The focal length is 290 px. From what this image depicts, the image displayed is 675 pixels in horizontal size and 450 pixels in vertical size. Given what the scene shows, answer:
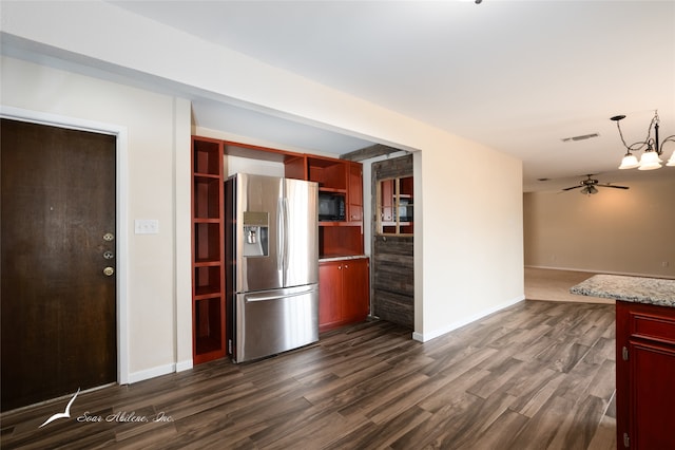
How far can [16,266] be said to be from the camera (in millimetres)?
2055

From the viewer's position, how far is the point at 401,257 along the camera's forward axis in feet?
12.4

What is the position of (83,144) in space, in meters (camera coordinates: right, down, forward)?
(-2.02, -0.64, 2.29)

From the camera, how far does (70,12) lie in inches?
55.8

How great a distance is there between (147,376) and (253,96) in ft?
8.00

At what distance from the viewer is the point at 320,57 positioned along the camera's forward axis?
2.02 meters

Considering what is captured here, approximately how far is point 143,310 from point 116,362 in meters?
0.47

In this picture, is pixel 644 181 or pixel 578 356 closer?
pixel 578 356

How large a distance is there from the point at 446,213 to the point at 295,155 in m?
2.03

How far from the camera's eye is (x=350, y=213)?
160 inches

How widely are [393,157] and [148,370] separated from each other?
3.49m

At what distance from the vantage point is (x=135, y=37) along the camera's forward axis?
1597mm

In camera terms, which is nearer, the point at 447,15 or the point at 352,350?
the point at 447,15

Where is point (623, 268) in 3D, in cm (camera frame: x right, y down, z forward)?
(758, 116, 761)

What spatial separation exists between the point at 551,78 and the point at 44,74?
3824 millimetres

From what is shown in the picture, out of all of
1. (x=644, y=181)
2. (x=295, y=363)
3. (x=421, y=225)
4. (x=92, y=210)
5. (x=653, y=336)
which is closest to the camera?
(x=653, y=336)

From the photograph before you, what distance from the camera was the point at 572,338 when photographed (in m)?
3.37

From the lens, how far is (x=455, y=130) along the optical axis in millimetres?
3590

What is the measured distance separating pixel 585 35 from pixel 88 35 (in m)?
2.82

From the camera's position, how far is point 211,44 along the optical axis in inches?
73.3

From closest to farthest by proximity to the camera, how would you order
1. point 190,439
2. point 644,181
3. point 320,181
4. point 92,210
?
point 190,439 < point 92,210 < point 320,181 < point 644,181

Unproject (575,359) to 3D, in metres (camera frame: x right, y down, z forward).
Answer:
(2.35, 1.33, 2.84)

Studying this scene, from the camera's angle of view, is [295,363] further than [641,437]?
Yes
